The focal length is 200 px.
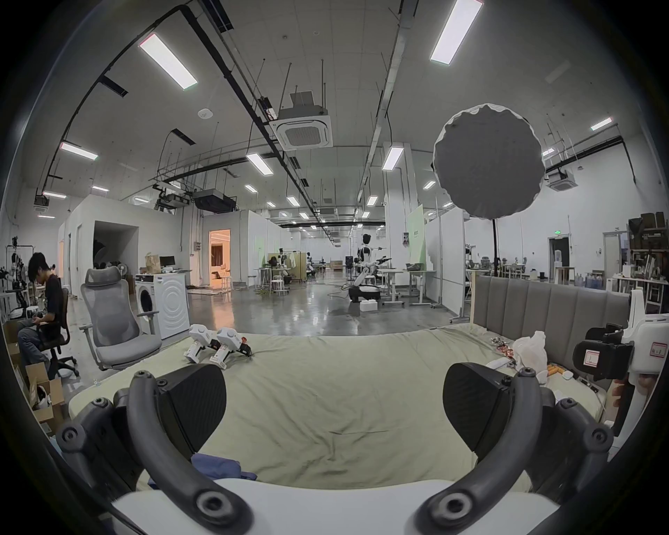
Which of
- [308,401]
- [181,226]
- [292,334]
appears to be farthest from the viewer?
[181,226]

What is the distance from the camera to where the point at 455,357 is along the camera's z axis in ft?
2.54

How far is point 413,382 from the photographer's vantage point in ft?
2.12

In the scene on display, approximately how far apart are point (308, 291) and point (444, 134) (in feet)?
18.46

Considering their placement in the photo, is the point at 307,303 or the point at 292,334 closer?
the point at 292,334

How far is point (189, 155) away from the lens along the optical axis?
523.5 cm

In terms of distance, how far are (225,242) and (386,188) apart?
249.73 inches

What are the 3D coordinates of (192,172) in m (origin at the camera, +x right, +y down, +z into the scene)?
(-4.185, -2.800, 4.362)

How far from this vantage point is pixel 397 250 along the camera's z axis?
5933 mm

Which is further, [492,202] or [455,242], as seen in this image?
[455,242]

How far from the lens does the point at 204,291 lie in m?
5.63

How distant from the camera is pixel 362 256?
4348mm

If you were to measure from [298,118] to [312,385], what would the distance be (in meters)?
3.48

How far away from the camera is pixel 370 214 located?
7.85 metres

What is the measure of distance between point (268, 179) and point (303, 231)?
8.514 feet

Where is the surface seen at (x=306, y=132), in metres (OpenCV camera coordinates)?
(-0.510, -2.407, 2.946)

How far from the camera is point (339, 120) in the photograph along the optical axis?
4798 millimetres

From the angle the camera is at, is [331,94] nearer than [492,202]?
No

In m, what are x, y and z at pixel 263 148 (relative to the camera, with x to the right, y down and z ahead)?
(-2.175, -3.646, 5.071)

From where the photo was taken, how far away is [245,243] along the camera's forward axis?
679.7 centimetres

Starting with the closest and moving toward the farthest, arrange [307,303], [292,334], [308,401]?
[308,401] < [292,334] < [307,303]

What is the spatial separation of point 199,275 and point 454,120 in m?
8.35

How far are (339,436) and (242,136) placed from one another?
23.365 feet
